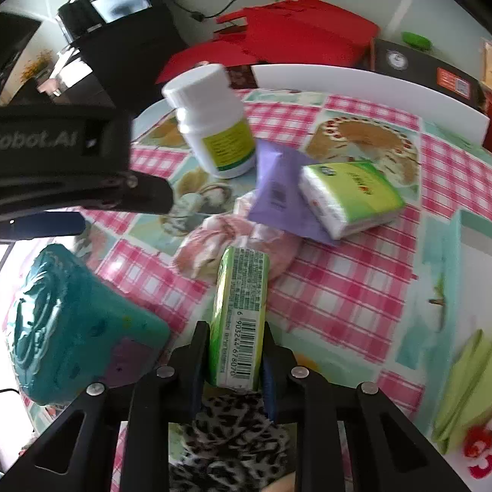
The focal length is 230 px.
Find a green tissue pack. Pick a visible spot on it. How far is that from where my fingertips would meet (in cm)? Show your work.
Where the fingertips would meet: at (231, 331), depth: about 12.9 cm
Green tissue pack: at (239, 314), depth: about 9.4 cm
Ahead = object depth - fingertip depth = 9.4 - 12.9 = -3.5 cm
Right of the fingertips: about 0.3 cm
Down from the fingertips: about -1.7 cm
Straight-line distance = sqrt(ahead^2 + right^2 + down^2) = sqrt((-3.5)^2 + 0.3^2 + (-1.7)^2) = 3.9 cm
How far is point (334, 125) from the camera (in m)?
0.20
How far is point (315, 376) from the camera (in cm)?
7.3
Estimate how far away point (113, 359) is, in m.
0.10
